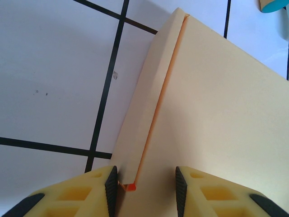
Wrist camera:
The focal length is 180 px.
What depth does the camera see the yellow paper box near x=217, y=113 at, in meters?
0.110 meters, roughly.

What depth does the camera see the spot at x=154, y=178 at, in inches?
Roughly 3.6 inches from the viewpoint.

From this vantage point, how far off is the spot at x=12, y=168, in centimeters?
10.1 centimeters, roughly.

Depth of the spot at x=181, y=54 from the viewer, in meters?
That's 0.102 meters.

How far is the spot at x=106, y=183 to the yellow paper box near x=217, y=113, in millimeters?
It comes to 76 millimeters.

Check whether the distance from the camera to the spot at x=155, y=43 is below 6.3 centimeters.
Nope

